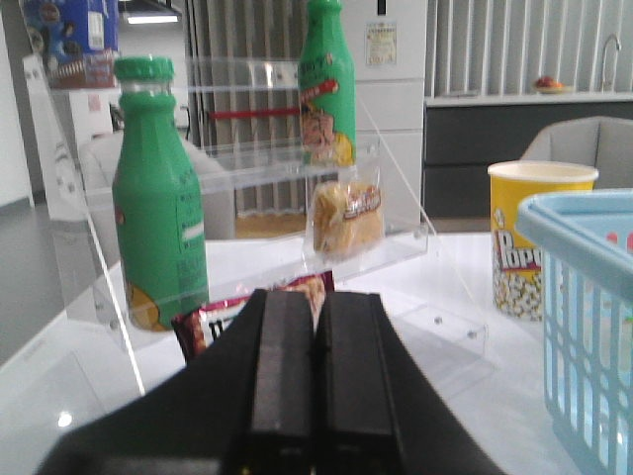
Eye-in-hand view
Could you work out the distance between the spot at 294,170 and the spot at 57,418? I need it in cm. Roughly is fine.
33 centimetres

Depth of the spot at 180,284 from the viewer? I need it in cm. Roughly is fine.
38 centimetres

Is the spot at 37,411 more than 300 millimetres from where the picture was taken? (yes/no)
yes

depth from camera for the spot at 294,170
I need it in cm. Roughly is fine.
53 centimetres

